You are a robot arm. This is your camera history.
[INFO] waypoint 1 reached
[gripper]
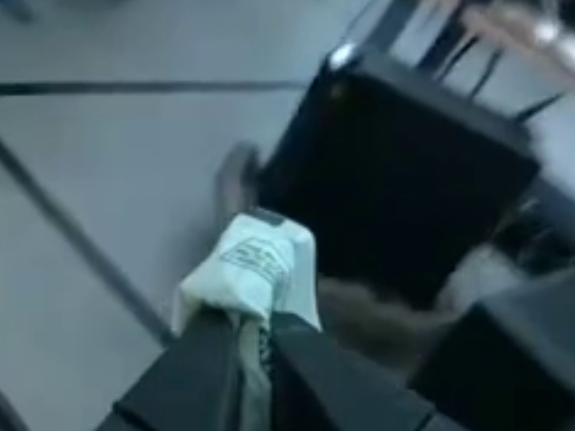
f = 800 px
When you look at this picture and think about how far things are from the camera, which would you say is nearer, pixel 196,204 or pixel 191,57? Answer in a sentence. Pretty sure it's pixel 196,204.
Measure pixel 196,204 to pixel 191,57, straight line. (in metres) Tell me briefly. roughly 1.13 m
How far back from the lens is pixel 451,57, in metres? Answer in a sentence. It's about 2.68 m away.
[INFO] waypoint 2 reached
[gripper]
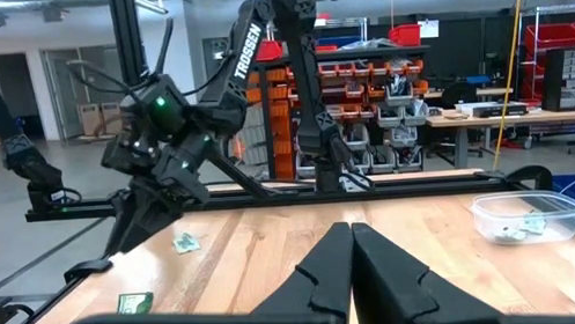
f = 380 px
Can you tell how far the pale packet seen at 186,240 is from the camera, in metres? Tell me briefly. Estimated at 0.63 m.
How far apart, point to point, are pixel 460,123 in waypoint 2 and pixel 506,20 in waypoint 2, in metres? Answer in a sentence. It's about 3.02 m.
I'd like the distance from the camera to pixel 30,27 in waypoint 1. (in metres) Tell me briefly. Maybe 2.74 m.
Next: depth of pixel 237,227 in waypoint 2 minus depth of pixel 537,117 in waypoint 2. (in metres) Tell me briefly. Estimated -1.38 m.
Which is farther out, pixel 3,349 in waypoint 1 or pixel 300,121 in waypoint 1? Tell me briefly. Looks like pixel 300,121 in waypoint 1.
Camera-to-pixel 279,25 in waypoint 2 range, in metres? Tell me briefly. Roughly 0.67 m.
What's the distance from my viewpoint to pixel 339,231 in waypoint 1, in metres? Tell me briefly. 2.16 m from the camera.
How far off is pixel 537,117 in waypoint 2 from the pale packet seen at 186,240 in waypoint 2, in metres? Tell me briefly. Straight line: 2.18 m.
